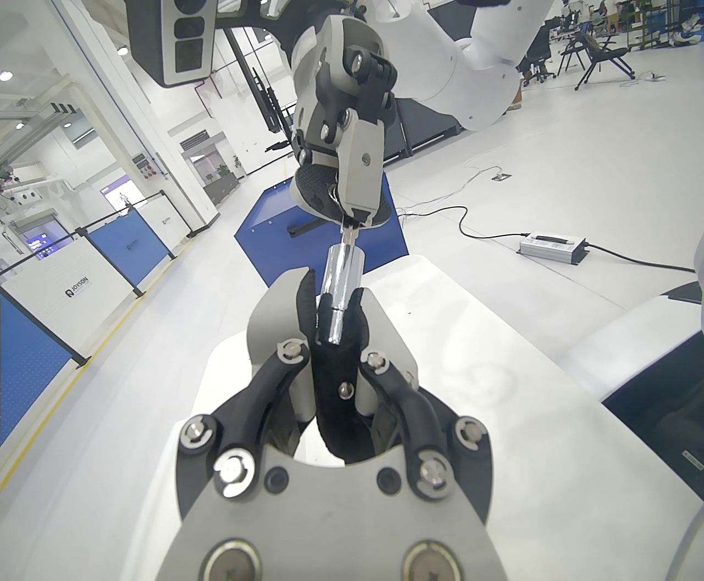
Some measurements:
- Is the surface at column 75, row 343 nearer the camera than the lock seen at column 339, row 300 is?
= no
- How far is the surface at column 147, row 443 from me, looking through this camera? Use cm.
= 137.0
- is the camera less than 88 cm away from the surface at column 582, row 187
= no
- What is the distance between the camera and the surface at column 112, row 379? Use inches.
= 83.4
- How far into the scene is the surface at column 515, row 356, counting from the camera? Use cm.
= 35.0
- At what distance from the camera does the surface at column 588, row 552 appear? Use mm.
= 183
